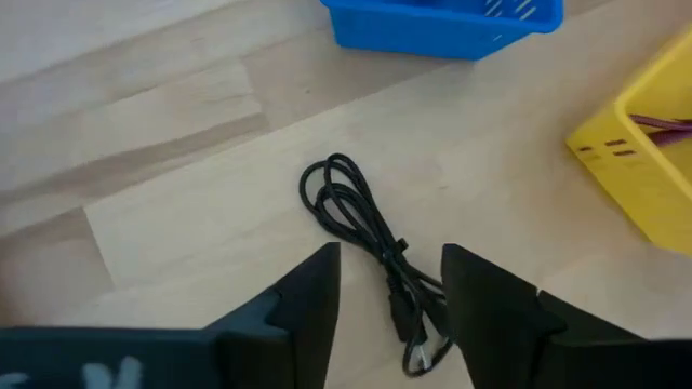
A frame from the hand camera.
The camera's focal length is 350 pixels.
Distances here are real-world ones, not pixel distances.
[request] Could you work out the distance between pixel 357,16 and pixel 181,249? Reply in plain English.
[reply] Roughly 14.5 cm.
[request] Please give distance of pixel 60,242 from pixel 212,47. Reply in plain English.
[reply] About 13.0 cm.
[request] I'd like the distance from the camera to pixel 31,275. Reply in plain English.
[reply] It's about 17.2 cm away.
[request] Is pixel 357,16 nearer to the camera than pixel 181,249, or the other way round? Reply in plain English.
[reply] Pixel 357,16 is closest.
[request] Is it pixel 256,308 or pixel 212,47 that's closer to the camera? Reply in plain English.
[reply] Pixel 256,308, it seems.
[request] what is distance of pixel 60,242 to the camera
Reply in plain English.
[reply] That's 17.6 cm.
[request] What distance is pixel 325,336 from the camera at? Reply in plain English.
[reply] Estimated at 8.3 cm.
